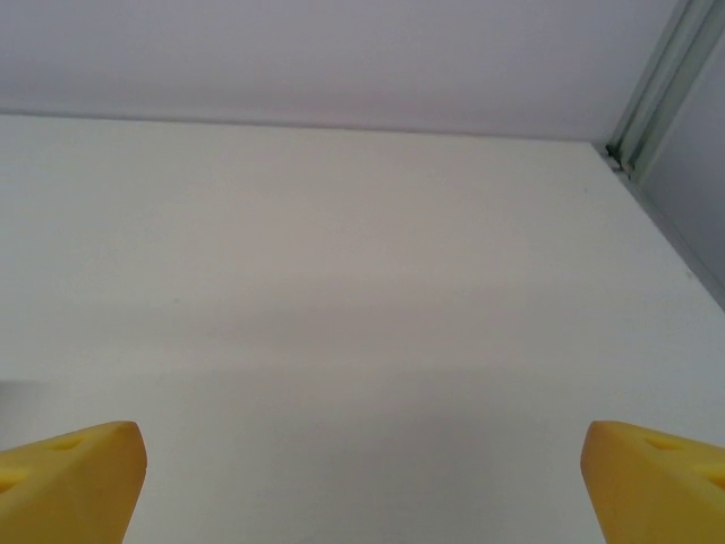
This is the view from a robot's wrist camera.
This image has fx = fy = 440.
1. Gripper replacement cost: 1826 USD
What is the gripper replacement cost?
1826 USD
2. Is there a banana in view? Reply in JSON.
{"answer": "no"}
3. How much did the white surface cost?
The photo can't show what the surface cost.
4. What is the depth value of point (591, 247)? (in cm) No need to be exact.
33
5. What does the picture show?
A mostly bare, pale surface with light walls behind and to the right, and two yellow gripper fingers at the lower edges.
